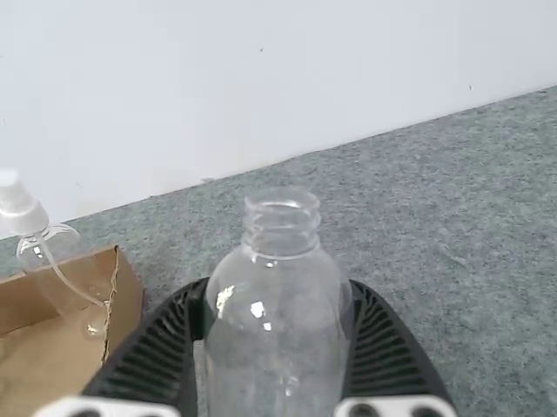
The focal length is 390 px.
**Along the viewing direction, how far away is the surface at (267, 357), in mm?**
About 107 millimetres from the camera.

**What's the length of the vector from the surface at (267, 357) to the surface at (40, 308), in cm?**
The distance is about 30.6 centimetres.

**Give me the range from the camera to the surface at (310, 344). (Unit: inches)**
About 4.2 inches.

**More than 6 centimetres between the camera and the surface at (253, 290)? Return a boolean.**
True

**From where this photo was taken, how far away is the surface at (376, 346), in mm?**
It's 96 millimetres away.

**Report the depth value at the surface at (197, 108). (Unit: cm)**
I'd say 41.8 centimetres.

